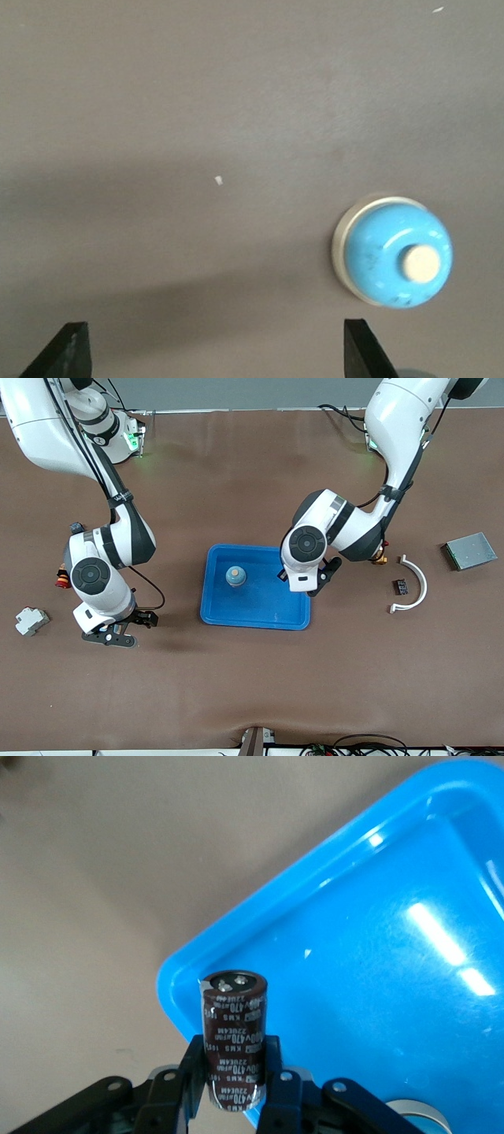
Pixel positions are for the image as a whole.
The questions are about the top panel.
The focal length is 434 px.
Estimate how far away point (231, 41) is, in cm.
25.1
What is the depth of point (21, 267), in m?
0.243
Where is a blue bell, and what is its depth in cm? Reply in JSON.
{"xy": [394, 253], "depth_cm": 22.7}
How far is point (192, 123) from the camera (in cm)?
25.0
